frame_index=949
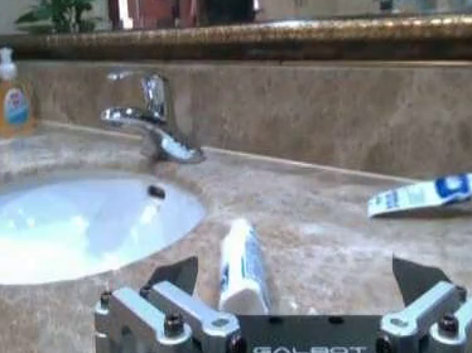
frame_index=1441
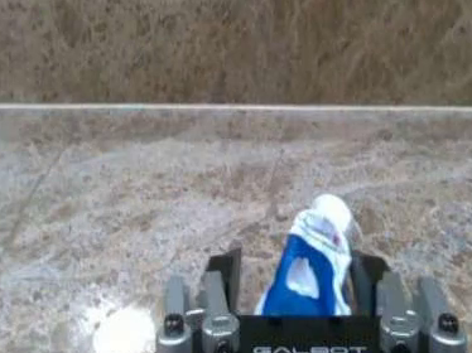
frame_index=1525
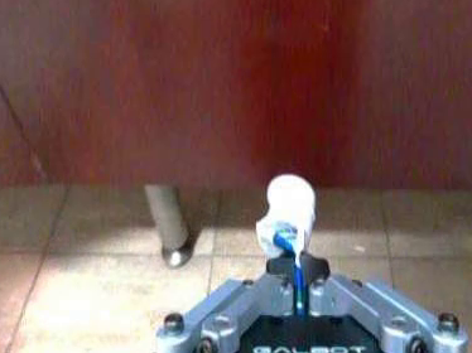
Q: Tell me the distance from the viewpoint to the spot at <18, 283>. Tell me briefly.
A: The camera is 30.4 in from the spot at <18, 283>.
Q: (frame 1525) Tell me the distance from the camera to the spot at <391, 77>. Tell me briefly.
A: It's 16.2 in away.
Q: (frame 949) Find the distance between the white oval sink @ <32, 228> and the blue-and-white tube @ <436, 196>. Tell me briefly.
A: 23.9 in or so.
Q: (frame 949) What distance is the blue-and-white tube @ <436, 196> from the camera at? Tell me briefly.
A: The depth is 18.1 in.
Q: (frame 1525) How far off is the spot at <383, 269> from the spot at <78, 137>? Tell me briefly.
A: ~20.1 in
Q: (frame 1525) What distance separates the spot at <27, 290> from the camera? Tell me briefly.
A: 30.0 in.
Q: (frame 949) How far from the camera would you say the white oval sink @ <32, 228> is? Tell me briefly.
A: Depth: 27.3 in.
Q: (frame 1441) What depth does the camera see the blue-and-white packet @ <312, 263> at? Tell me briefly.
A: It's roughly 7.7 in from the lens.
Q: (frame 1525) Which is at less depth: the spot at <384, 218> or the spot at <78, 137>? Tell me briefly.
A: The spot at <78, 137> is in front.
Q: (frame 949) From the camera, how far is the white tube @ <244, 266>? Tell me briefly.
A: The depth is 13.3 in.
